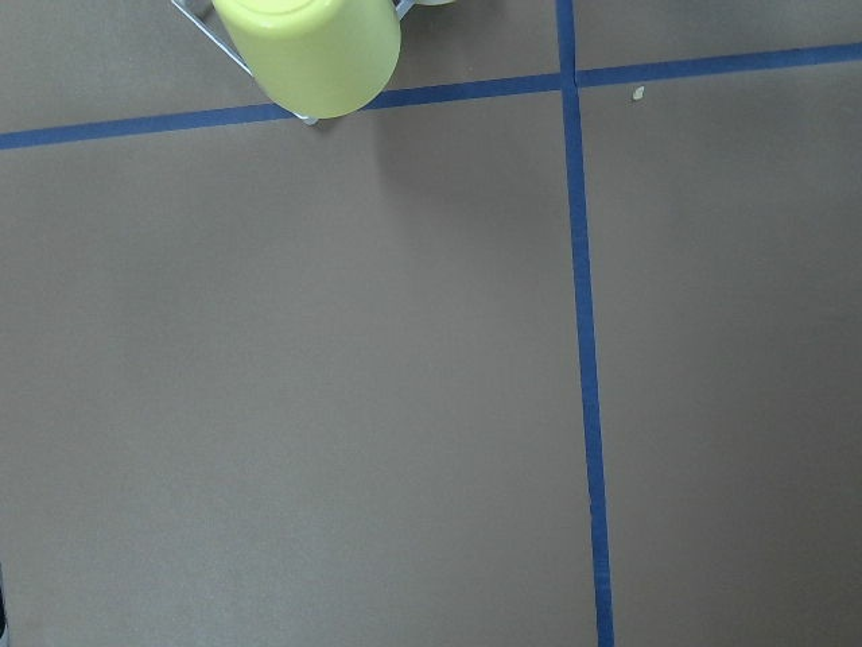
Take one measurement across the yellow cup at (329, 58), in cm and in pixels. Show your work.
Physical size ≈ 7.1 cm
Edge pixels: (244, 58), (396, 58)
Size in pixels = 396 - 244 = 152 px
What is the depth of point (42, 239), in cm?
39.6
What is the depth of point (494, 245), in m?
0.377
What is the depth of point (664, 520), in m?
0.382
